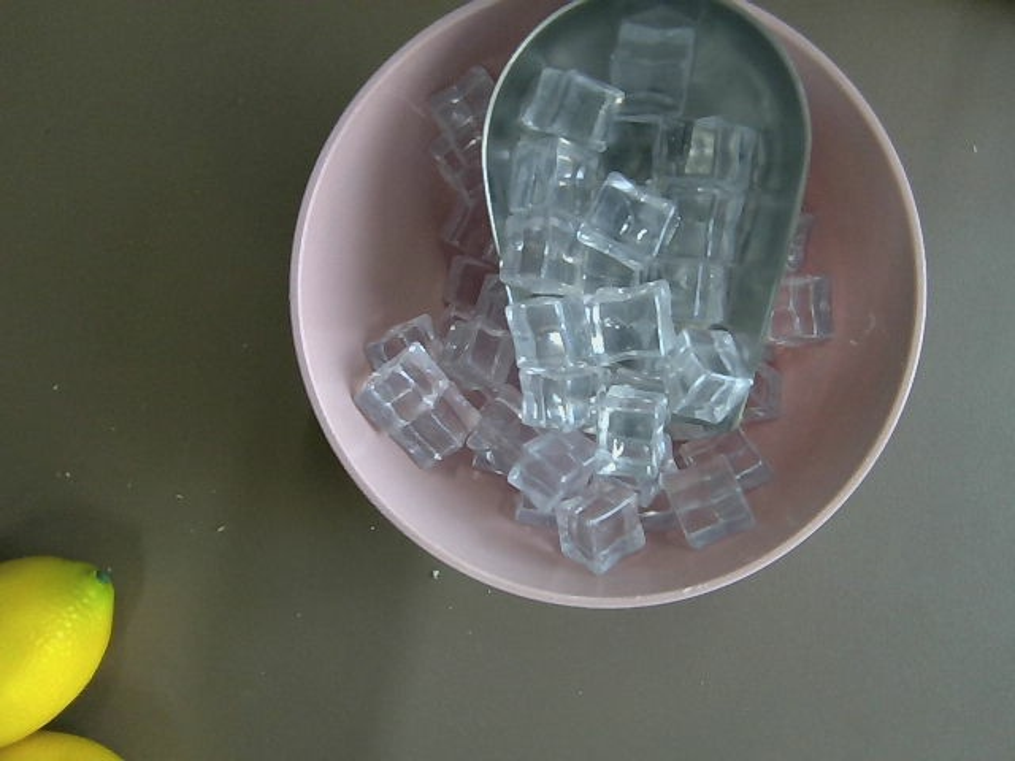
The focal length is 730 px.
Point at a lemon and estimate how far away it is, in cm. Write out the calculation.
Position in the image: (40, 641)
Edges: (57, 558), (57, 714)
Size in the image = 714 - 558 = 156 px
Actual size ≈ 6.1 cm
Depth = focal length * actual size / size in the image = 730 * 6.1 / 156 = 28.5 cm
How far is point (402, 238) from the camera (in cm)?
28.5
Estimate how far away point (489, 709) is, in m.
0.330
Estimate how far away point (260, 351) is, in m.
0.328
